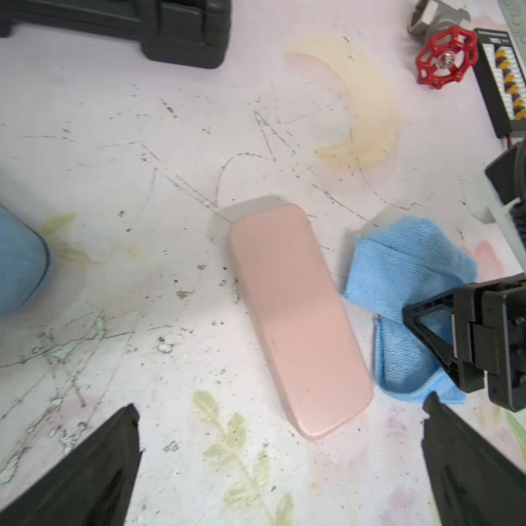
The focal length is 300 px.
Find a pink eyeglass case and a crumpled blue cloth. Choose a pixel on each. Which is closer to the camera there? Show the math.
Pink eyeglass case: pixel (300, 319), depth ≈ 22.4 cm
Crumpled blue cloth: pixel (409, 269), depth ≈ 28.0 cm
Depths: 22.4 < 28.0
Answer: pink eyeglass case
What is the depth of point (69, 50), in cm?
24.2
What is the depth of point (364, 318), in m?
0.27
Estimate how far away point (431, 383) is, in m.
0.25
